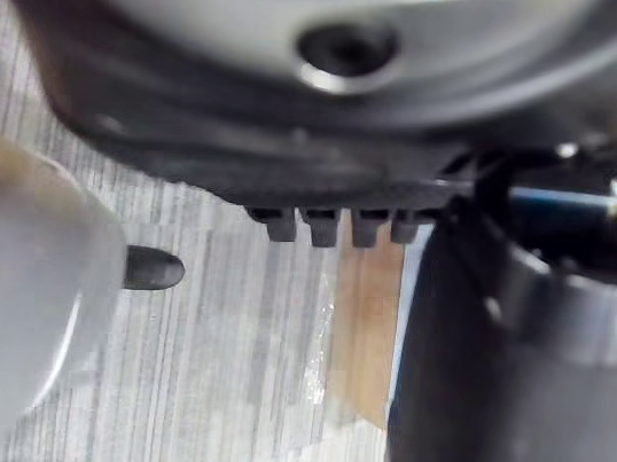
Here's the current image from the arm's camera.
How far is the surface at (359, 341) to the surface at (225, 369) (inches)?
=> 11.9 inches.
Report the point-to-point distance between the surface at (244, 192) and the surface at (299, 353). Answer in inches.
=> 33.0 inches.
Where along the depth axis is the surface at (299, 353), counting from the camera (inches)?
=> 33.3 inches.
